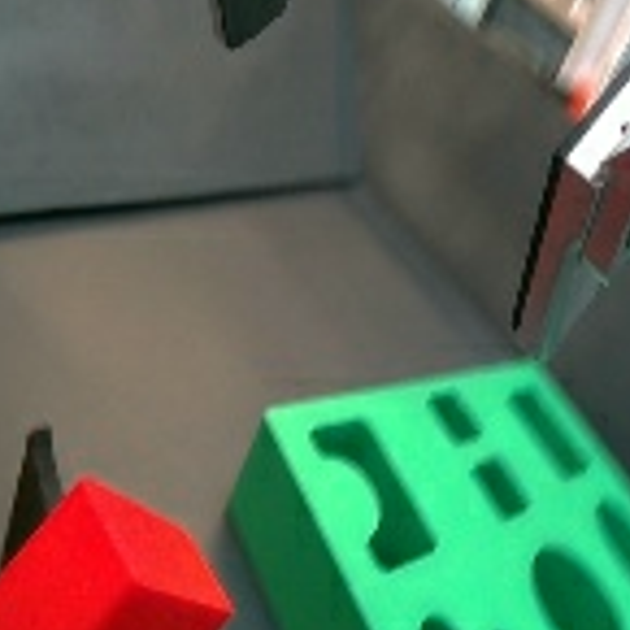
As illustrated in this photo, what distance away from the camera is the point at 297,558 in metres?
0.294

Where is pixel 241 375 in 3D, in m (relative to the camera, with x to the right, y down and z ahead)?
(-0.042, 0.026, 0.398)

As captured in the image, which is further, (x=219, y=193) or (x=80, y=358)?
(x=219, y=193)

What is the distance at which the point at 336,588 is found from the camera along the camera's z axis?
0.276 metres

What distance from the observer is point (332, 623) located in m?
0.278

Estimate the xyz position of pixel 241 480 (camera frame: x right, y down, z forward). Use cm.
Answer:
(-3.4, 5.8, 32.5)

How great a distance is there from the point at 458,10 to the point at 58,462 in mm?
442

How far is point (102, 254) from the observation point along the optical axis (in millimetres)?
409

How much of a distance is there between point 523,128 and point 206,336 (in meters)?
0.309

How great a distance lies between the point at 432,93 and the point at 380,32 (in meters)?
0.071

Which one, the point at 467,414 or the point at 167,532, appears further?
the point at 467,414

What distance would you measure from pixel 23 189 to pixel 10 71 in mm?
50

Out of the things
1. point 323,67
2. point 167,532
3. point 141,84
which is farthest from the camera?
point 323,67

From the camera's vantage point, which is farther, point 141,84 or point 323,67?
point 323,67

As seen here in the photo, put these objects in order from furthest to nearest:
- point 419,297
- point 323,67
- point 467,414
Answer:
point 323,67
point 419,297
point 467,414

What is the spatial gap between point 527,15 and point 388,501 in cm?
189.5

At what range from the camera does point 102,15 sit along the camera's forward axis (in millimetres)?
435

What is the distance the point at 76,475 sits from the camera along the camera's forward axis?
12.17 inches

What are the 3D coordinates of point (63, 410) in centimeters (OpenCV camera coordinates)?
(-11.8, 3.4, 32.7)

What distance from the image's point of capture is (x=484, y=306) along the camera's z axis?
1.862 ft

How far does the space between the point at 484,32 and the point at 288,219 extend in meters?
0.214

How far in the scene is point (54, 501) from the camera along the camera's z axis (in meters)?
0.219

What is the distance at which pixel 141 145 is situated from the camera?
45.1 cm
